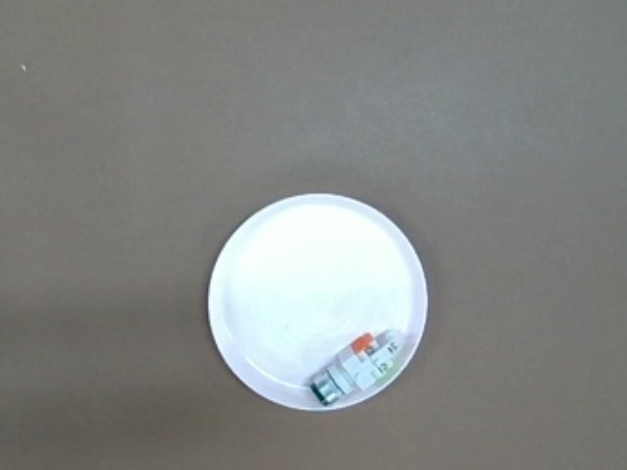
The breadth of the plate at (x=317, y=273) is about 7.3 in.
